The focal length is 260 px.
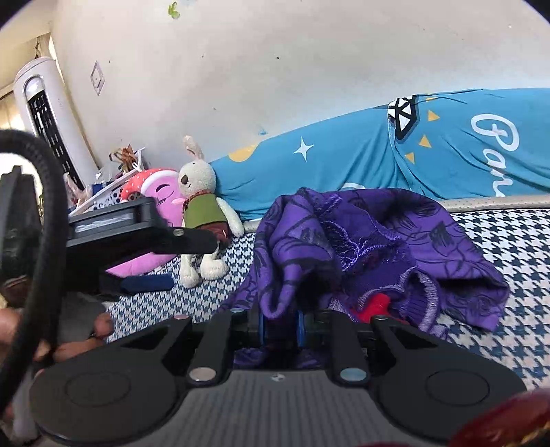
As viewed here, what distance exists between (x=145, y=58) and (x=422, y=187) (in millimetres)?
925

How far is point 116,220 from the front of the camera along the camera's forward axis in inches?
4.41

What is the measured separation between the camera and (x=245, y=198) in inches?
23.79

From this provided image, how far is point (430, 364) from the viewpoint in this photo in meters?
0.05

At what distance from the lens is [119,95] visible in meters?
0.82

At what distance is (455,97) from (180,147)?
82.1cm

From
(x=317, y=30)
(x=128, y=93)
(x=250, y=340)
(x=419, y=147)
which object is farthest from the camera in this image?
(x=128, y=93)

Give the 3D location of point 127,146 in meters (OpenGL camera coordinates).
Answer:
(-0.707, 0.431, -0.994)

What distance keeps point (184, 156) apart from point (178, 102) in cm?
19.9

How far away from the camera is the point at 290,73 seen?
484 mm

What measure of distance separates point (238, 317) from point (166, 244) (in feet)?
0.24

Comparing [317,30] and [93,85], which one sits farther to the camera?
[93,85]

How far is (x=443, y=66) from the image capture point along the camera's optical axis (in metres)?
0.31

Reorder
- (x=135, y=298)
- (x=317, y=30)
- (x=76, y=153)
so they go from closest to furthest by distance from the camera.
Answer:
(x=317, y=30) < (x=135, y=298) < (x=76, y=153)

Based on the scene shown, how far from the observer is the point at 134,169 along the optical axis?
74.5 centimetres

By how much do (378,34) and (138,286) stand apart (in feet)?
1.81

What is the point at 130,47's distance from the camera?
0.64m

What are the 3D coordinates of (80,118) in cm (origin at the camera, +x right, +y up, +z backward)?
(-123.9, 75.1, -111.3)

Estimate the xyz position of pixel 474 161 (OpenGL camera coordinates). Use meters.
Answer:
(0.298, 0.116, -0.291)

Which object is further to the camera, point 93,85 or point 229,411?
point 93,85

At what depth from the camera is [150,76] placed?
2.233 feet

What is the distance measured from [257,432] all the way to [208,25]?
0.77 metres

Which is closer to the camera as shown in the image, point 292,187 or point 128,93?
point 292,187
